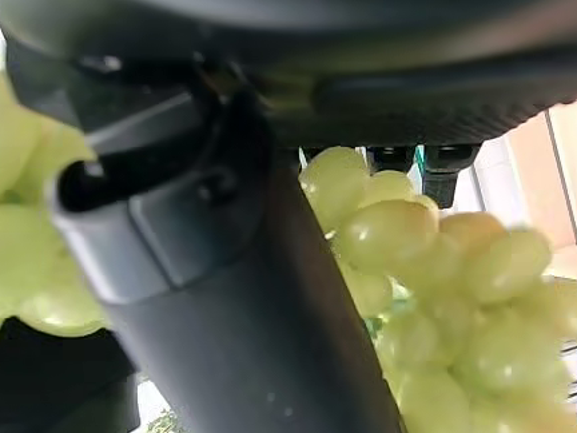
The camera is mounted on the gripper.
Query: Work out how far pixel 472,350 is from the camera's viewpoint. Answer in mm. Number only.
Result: 103
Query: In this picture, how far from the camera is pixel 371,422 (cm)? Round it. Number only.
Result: 7
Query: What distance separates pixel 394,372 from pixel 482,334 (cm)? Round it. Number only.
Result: 3
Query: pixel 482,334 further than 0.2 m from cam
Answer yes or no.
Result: no
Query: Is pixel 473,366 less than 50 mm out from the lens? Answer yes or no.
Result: no
